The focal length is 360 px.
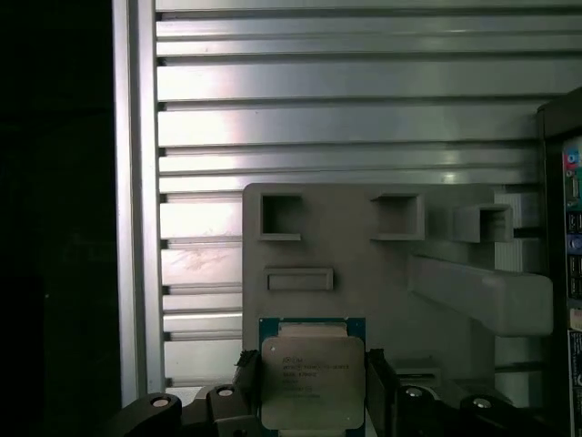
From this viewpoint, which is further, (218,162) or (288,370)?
(218,162)

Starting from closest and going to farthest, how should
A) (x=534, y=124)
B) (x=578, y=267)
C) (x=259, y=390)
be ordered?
(x=259, y=390) < (x=578, y=267) < (x=534, y=124)

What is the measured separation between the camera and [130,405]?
103mm

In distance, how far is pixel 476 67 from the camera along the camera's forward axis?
1.042 ft

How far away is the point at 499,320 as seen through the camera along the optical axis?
17.0 cm

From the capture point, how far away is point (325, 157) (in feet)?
1.032

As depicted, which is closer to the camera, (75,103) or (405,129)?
(405,129)

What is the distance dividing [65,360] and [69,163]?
0.624 meters

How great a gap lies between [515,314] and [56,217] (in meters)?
1.281

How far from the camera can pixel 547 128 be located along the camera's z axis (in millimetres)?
297

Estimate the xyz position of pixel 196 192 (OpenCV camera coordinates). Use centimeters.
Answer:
(-8.0, -2.7, 31.2)

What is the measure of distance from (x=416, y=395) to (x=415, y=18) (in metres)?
0.320

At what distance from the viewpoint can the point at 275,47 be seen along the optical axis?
314 mm

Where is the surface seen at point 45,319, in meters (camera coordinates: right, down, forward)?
(-0.773, 0.302, 1.125)

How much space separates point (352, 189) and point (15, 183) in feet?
4.052

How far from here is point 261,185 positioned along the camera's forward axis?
30.7cm

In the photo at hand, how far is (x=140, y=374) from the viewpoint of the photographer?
30.7 cm

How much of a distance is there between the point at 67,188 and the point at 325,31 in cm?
109.7

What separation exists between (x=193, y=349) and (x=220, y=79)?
0.769ft

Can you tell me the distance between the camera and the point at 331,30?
0.315 m

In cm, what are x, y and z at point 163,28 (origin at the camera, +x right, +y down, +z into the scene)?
(-11.1, -17.0, 31.3)

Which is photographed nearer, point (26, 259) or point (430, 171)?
point (430, 171)

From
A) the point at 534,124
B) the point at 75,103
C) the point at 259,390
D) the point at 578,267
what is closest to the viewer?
the point at 259,390
